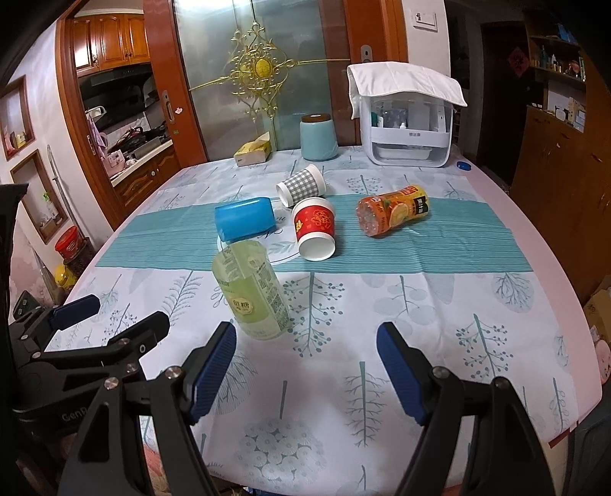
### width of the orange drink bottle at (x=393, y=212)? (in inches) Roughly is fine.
2

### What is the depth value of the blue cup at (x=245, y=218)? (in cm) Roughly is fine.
38

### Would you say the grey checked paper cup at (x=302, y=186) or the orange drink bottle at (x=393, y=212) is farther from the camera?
grey checked paper cup

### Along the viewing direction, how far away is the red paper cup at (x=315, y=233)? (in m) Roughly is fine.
0.32

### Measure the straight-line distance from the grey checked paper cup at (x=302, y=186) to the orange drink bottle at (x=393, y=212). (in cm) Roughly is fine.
19

